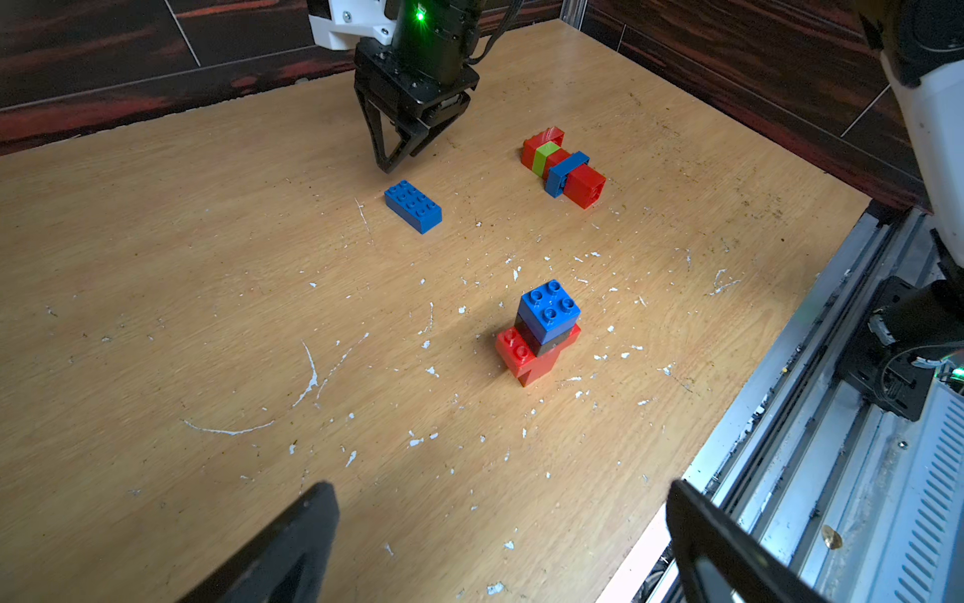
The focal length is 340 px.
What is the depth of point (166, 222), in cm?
35.6
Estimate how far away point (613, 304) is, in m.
0.37
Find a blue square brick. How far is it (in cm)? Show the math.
Location: (560, 172)
Opposite edges: (547, 192), (580, 151)
Span in pixels = sqrt((580 - 547)^2 + (192 - 151)^2) = 53 px
Real span: about 6.9 cm
Distance from the camera = focal length * real span / span in pixels = 340 * 6.9 / 53 = 44.3 cm
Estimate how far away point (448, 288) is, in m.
0.35
